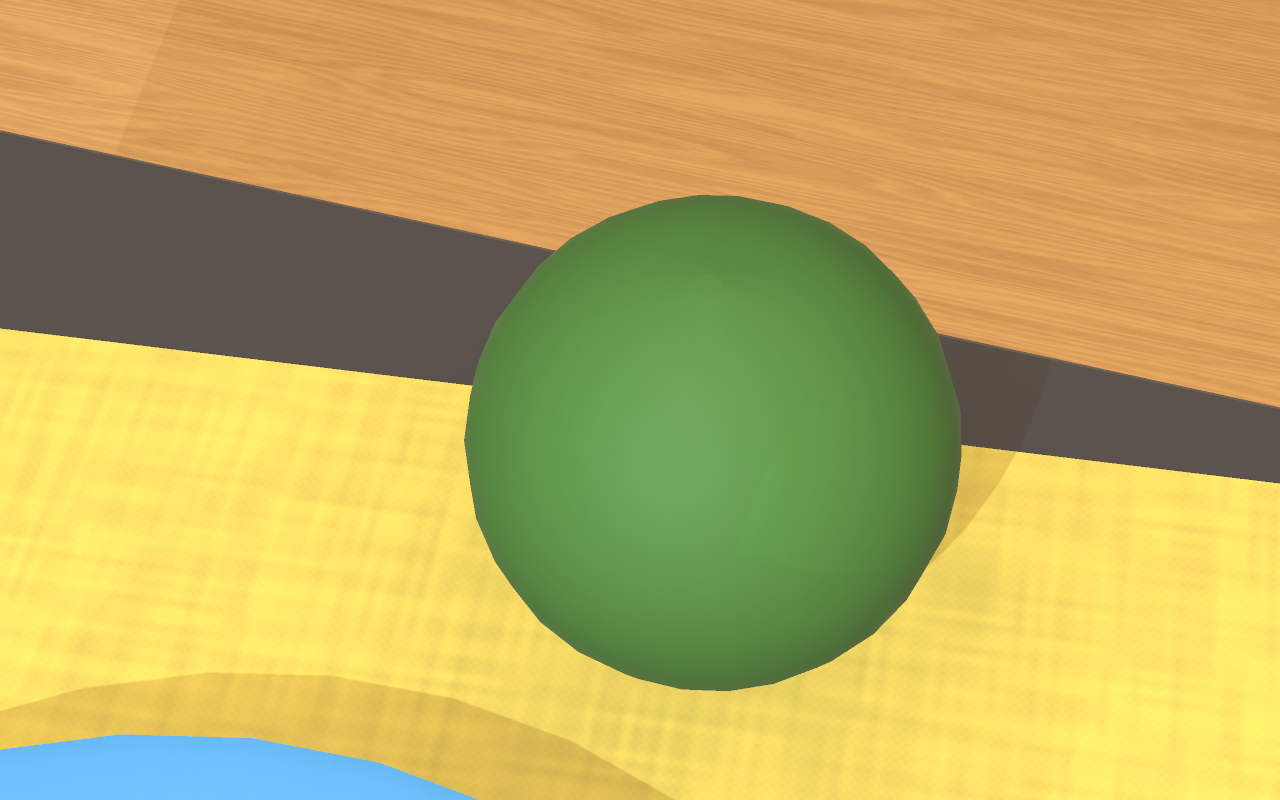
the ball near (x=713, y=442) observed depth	29cm.
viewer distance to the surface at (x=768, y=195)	161cm.
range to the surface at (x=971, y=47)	168cm.
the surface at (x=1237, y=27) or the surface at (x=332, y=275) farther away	The surface at (x=1237, y=27).
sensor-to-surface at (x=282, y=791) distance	31cm.
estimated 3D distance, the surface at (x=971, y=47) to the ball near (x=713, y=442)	143cm.
